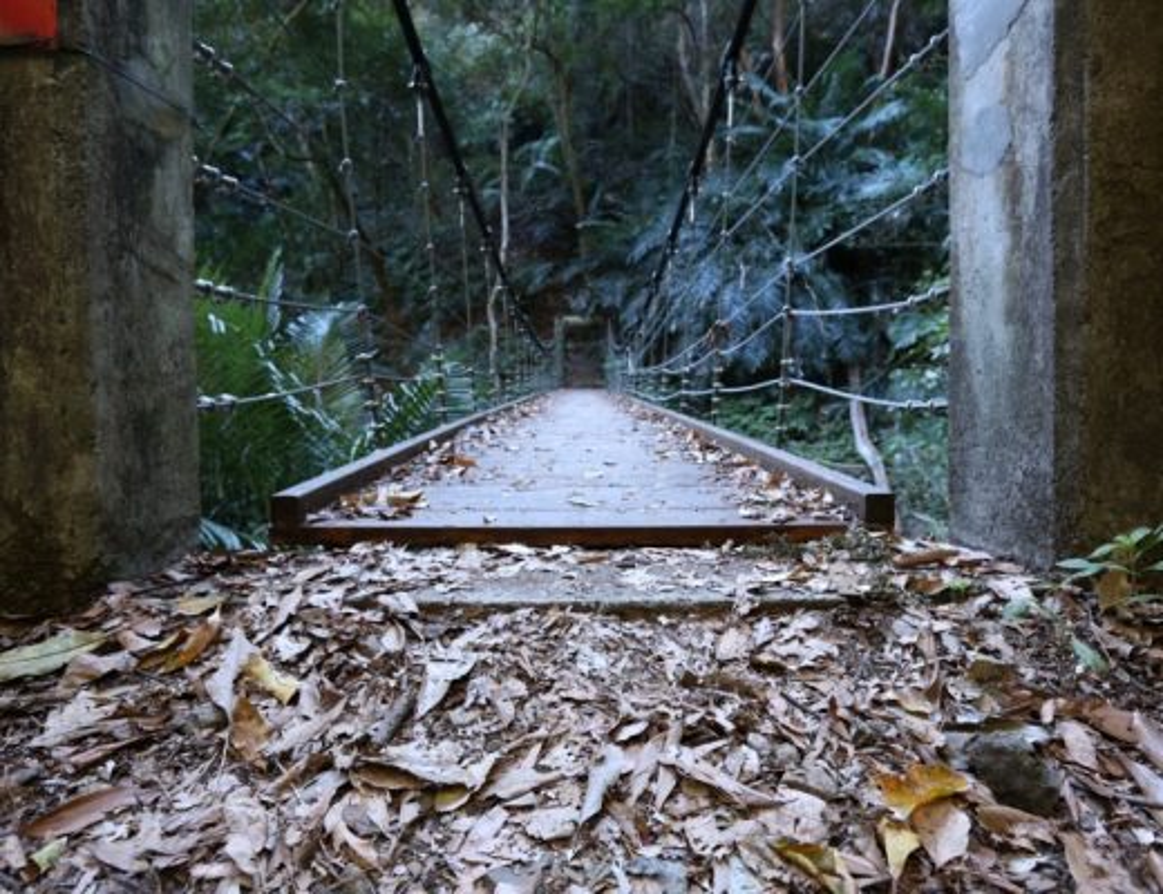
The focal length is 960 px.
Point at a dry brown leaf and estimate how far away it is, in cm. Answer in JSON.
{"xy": [719, 781], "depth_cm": 116.6}
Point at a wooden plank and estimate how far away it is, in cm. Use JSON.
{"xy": [553, 533], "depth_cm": 174.5}
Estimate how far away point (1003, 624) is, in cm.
137.4
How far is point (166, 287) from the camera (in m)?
1.538
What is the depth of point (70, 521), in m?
1.389
